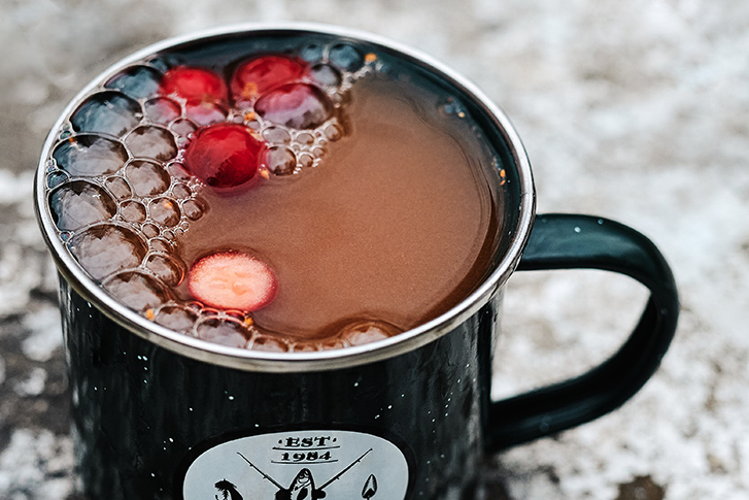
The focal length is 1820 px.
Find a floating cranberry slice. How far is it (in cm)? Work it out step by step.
Pixel: (232, 280)
Edge pixels: (188, 278), (275, 285)
Apparent size = sqrt((275 - 188)**2 + (285 - 278)**2) = 87 px
Actual size ~ 1.6 cm
Distance from the camera = focal length * actual size / apparent size = 1820 * 1.6 / 87 = 33.5 cm
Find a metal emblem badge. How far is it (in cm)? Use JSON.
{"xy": [296, 499], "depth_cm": 32.5}
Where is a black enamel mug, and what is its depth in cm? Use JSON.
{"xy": [320, 421], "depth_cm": 31.4}
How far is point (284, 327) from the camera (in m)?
0.316
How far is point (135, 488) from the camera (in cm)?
34.0
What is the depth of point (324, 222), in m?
0.336
